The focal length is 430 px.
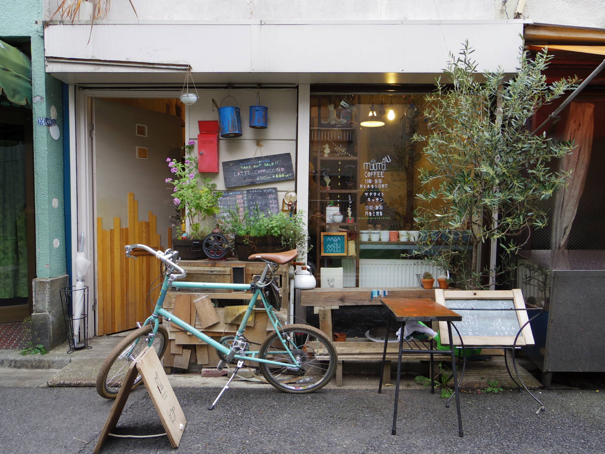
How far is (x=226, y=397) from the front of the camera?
3.92 metres

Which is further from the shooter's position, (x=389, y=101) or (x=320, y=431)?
(x=389, y=101)

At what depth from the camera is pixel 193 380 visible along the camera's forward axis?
430cm

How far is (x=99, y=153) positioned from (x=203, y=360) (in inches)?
116

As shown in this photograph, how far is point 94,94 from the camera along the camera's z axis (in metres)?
5.26

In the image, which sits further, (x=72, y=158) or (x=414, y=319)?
(x=72, y=158)

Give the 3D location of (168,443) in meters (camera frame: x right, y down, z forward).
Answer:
(-1.00, 1.61, 3.17)

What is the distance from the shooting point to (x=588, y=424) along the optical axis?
3445mm

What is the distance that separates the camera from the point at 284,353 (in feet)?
13.1

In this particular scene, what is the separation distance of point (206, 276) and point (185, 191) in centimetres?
98

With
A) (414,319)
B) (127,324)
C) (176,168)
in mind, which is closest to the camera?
(414,319)

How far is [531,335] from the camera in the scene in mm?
3799

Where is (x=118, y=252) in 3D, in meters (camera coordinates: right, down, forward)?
(-2.40, 0.33, 5.55)

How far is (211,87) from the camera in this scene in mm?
5160

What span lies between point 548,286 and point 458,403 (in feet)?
4.87

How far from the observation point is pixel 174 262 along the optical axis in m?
3.78

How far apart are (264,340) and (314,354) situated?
20.0 inches

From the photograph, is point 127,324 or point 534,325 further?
point 127,324

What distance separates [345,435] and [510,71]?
3.96m

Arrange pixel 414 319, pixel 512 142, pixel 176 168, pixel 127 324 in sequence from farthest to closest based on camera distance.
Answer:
pixel 127 324 > pixel 176 168 > pixel 512 142 > pixel 414 319

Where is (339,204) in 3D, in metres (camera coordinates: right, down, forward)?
(0.46, -0.27, 5.29)

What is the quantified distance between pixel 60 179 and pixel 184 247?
74.6 inches

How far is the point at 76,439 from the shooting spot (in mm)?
3236
